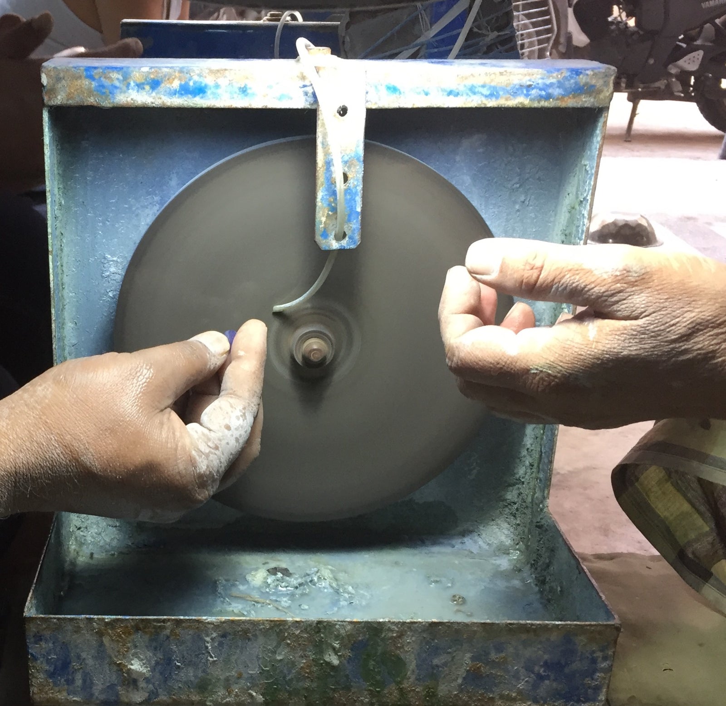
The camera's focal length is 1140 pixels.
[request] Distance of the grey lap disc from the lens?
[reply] Approx. 603 millimeters.
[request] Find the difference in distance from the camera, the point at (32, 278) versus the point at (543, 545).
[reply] Approx. 174 millimeters.
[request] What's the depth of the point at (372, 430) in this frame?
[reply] Approx. 623 millimeters.
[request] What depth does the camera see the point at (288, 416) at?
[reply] Approx. 615 millimeters.
